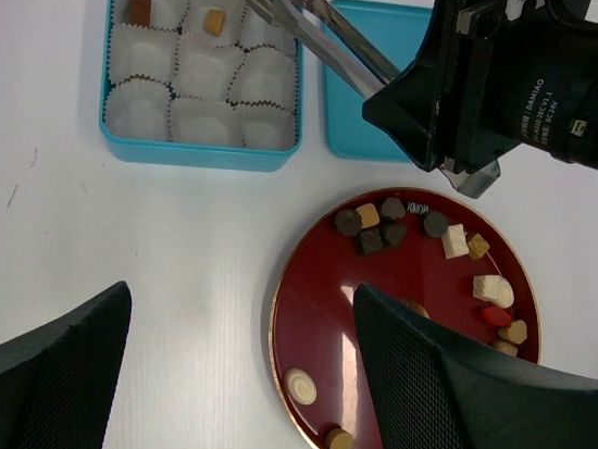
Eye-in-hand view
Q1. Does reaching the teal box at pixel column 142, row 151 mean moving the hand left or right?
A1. Left.

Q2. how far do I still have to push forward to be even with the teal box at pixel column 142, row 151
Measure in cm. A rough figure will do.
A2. 23 centimeters.

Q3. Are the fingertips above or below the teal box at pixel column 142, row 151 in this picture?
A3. Below.

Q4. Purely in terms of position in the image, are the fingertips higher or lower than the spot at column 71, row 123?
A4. Lower.

